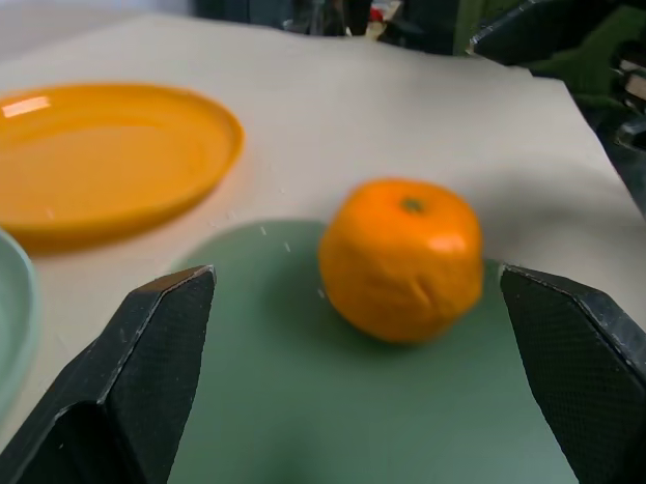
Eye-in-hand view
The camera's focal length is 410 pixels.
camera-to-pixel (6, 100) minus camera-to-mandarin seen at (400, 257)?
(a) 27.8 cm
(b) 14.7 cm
b
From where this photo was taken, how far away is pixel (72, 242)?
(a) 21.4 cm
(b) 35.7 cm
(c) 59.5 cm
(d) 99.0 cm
a
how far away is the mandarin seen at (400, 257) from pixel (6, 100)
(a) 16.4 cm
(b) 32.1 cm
b
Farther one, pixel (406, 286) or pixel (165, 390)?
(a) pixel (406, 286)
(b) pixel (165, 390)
a
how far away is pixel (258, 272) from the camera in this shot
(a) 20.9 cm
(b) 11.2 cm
a
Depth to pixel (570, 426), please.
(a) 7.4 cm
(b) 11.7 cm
a
